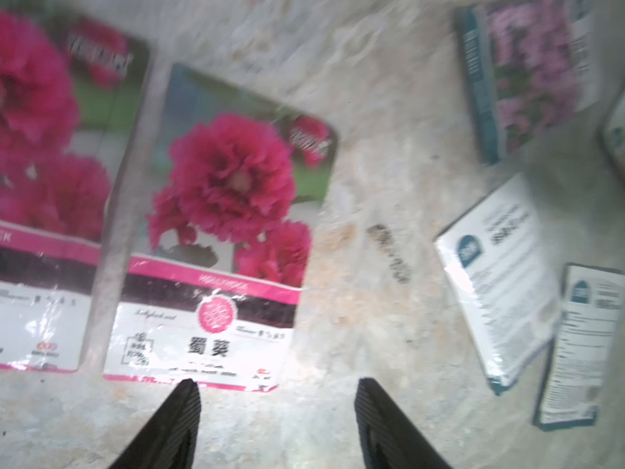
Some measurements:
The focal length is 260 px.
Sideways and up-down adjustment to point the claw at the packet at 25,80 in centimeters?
12.2 cm to the left and 9.5 cm up should do it.
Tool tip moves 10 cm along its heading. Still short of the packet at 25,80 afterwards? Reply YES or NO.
NO
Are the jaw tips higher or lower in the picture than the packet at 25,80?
The jaw tips are lower in the picture.
